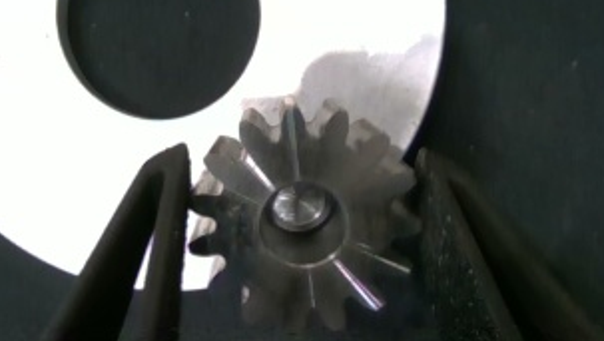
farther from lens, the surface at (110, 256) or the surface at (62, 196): the surface at (62, 196)
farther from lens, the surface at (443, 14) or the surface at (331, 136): the surface at (443, 14)
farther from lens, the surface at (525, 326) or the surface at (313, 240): the surface at (313, 240)
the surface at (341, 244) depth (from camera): 11.4 cm
